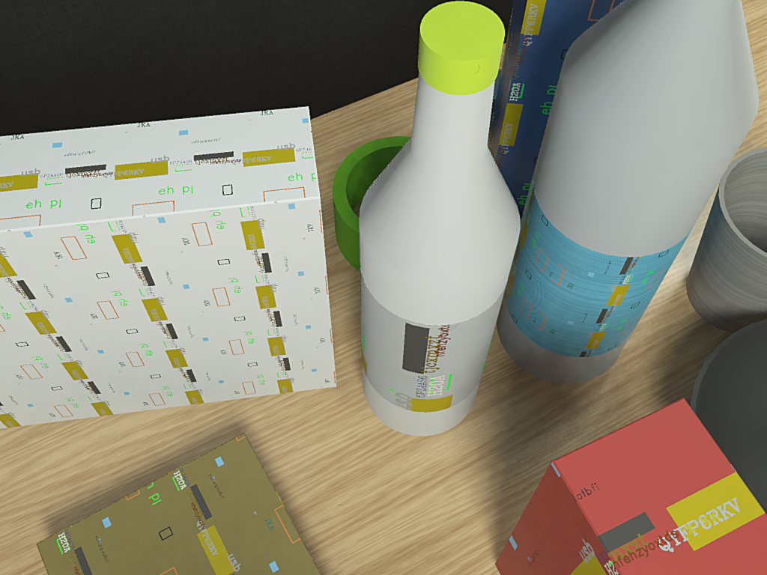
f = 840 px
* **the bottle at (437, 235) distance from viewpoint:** 362 mm
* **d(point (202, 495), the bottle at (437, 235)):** 228 mm
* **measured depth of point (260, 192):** 377 mm
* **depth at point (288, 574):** 465 mm
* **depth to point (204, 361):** 497 mm
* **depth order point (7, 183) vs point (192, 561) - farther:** Point (192, 561)
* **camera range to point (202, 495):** 487 mm
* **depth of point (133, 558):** 468 mm
